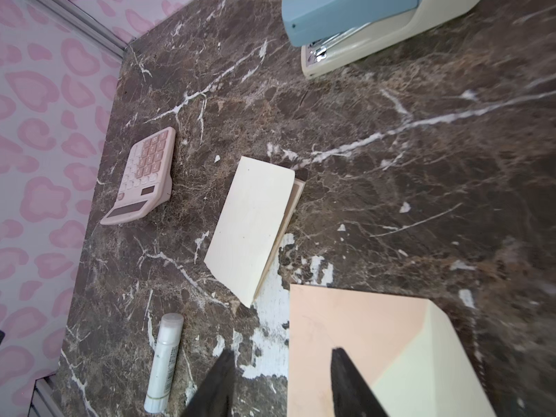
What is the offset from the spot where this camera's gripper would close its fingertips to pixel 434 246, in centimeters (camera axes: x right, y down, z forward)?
(11.4, -2.5, 7.5)

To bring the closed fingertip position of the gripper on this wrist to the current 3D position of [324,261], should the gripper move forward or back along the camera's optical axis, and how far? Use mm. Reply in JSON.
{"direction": "forward", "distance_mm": 117}

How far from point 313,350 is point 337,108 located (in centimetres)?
21.1

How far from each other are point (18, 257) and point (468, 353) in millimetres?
723

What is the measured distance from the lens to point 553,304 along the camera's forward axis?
0.133 meters

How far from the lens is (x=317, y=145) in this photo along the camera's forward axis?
0.235m

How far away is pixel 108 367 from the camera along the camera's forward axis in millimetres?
367

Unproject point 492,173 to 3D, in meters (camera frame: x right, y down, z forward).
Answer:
(0.147, -0.022, 0.158)

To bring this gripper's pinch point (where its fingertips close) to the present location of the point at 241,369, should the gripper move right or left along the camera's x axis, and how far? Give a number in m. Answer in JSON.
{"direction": "left", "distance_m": 0.037}

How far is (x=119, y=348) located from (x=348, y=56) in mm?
478

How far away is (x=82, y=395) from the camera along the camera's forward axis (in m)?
0.394

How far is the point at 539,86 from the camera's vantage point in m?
0.153

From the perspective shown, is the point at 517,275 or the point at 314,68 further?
the point at 314,68

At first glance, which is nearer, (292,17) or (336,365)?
(336,365)

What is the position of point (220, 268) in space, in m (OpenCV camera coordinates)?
(-0.066, 0.064, 0.269)

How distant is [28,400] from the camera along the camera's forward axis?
491 millimetres

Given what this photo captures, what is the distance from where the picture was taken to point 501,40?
168mm

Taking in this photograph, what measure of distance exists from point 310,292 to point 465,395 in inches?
4.65

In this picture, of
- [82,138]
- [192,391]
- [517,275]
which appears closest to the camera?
[517,275]

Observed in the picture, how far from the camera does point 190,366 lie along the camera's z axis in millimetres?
277

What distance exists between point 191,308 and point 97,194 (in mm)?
372

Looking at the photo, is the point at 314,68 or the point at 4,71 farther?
the point at 4,71

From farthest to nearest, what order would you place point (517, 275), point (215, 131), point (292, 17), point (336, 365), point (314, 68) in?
point (215, 131)
point (314, 68)
point (292, 17)
point (517, 275)
point (336, 365)

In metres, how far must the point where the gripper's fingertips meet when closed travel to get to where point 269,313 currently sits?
0.147

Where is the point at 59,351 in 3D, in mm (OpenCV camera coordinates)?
(-488, 299, 528)

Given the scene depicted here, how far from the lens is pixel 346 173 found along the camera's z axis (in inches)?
8.42

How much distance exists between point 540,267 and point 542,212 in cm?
3.2
